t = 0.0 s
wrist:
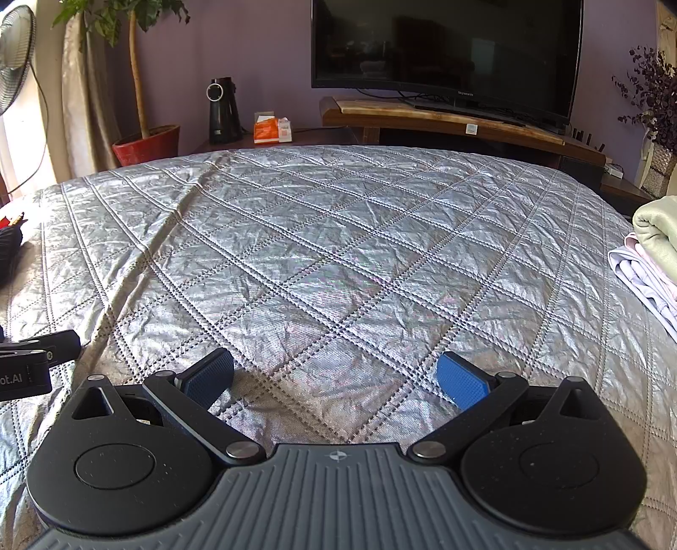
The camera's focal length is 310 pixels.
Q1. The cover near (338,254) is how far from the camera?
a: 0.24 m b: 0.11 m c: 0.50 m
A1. a

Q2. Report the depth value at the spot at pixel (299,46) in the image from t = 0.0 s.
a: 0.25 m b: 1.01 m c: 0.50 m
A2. b

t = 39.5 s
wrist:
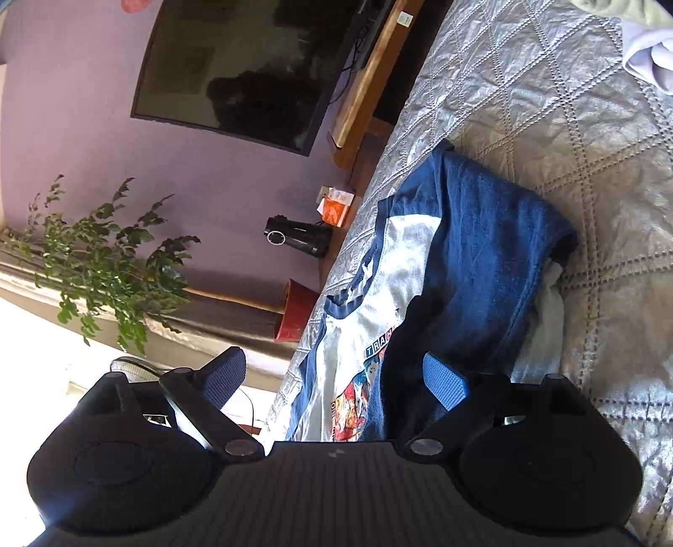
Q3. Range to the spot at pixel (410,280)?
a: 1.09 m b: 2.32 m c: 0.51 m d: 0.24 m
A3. d

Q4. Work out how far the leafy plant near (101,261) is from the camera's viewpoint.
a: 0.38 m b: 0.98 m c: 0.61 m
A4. b

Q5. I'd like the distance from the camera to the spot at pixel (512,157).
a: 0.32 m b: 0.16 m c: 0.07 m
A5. b

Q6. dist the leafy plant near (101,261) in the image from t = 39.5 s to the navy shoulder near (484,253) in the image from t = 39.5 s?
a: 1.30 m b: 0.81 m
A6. a

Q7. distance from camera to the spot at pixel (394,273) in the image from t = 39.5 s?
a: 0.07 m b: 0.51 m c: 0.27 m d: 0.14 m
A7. c

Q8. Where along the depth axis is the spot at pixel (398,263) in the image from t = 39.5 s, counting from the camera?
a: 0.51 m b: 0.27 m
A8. b

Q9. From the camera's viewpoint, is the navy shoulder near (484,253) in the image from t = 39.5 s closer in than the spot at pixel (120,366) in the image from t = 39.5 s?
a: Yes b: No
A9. a

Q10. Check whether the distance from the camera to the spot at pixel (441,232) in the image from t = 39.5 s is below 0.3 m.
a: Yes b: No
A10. a

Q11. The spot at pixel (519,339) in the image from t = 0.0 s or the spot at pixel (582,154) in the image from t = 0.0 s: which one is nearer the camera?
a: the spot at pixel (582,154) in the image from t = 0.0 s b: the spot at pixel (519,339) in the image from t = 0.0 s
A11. b

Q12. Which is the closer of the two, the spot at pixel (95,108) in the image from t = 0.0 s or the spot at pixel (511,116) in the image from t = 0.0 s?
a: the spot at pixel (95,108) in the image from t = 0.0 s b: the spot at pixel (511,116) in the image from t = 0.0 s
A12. a

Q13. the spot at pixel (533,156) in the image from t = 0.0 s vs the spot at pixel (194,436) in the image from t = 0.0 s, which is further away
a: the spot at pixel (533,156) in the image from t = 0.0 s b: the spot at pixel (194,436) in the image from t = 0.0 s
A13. a

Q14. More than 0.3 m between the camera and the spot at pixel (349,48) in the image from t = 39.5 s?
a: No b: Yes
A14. b

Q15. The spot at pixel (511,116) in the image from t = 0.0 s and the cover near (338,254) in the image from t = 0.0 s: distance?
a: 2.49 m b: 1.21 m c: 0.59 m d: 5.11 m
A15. b

